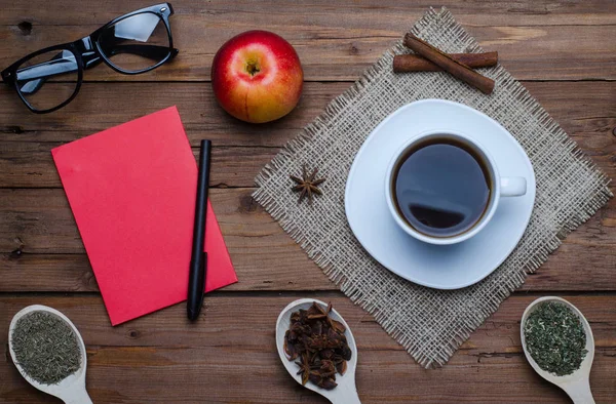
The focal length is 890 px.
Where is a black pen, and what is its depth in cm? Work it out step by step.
Position in the image: (198, 239)
Opposite edges: (194, 319), (206, 140)
Size in the image = sqrt((206 - 194)^2 + (319 - 140)^2) = 179 px
Actual size ≈ 14.4 cm
Distance = focal length * actual size / size in the image = 890 * 14.4 / 179 = 71.6 cm
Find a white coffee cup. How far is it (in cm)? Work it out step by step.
Position in the image: (493, 178)
Opposite edges: (385, 188), (526, 185)
Size in the image = sqrt((526 - 385)^2 + (188 - 185)^2) = 141 px
Actual size ≈ 10.1 cm
Distance = focal length * actual size / size in the image = 890 * 10.1 / 141 = 63.8 cm
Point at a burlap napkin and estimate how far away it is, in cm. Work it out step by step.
Position in the image: (340, 148)
Opposite edges: (284, 228), (586, 160)
Size in the image = sqrt((586 - 284)^2 + (228 - 160)^2) = 310 px
Actual size ≈ 24.9 cm
Distance = focal length * actual size / size in the image = 890 * 24.9 / 310 = 71.5 cm
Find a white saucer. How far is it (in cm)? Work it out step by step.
Position in the image: (409, 247)
Opposite edges: (396, 112), (474, 282)
Size in the image = sqrt((474 - 396)^2 + (282 - 112)^2) = 187 px
Actual size ≈ 14.5 cm
Distance = focal length * actual size / size in the image = 890 * 14.5 / 187 = 69.0 cm
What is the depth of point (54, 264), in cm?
73.1
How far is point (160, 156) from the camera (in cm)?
72.7
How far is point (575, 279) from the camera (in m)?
0.72
